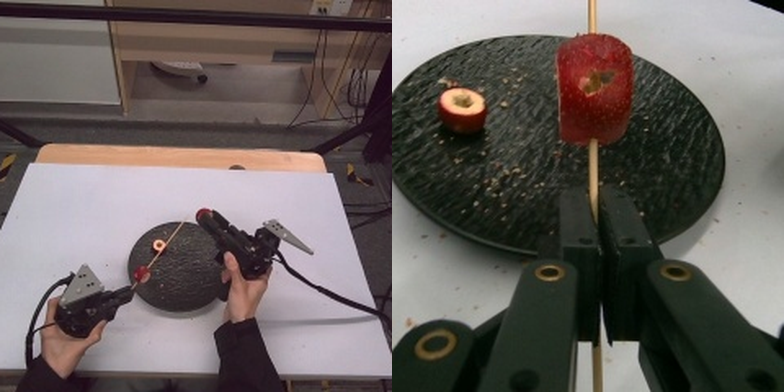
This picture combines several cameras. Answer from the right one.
The physical width of the small fruit at <463, 110> comes out to 3 centimeters.
The distance between the lens and the plate at <667, 174> is 21 centimeters.
